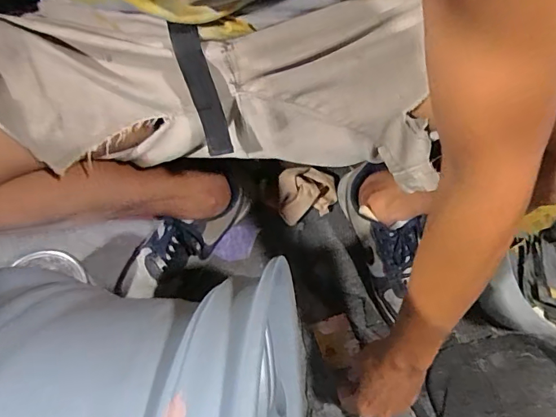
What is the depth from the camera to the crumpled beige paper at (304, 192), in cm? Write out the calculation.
Opposite edges: (294, 166), (294, 225)
Physical span across the line of sight ~ 9.2 cm
Span in pixels = 225 - 166 = 59 px
Focal length ~ 440 px
Distance from the camera = focal length * physical span / span in pixels = 440 * 9.2 / 59 = 68.6 cm
